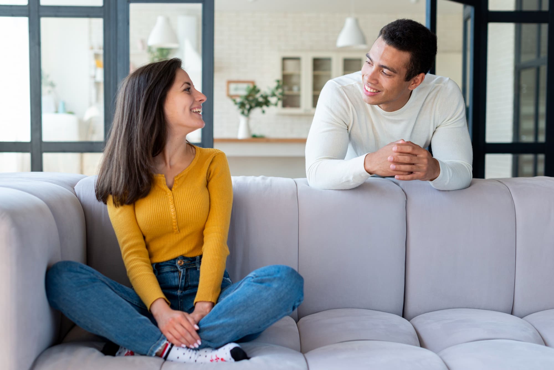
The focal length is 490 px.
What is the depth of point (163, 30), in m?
3.385
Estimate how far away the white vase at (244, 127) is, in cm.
577.7
